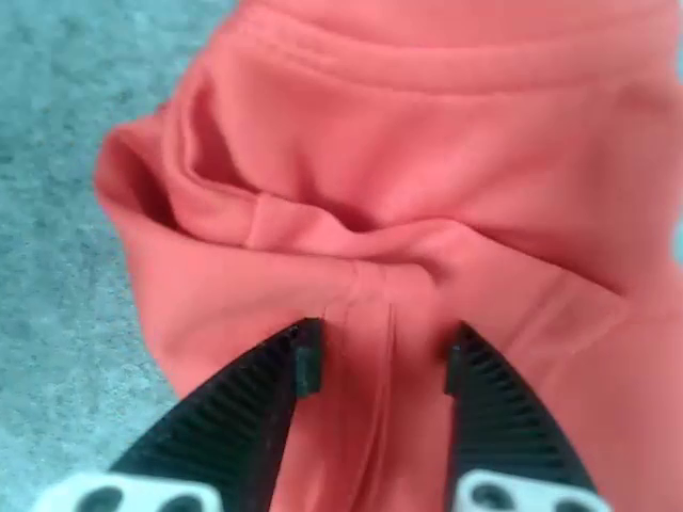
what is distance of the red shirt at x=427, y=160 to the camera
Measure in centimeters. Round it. 12 cm
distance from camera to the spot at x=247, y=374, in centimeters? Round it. 11 cm
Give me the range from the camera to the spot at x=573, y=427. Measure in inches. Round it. 6 in
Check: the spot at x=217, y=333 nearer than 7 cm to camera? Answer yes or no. no
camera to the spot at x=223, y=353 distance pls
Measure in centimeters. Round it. 13 cm
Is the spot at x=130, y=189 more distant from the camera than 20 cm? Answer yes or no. no
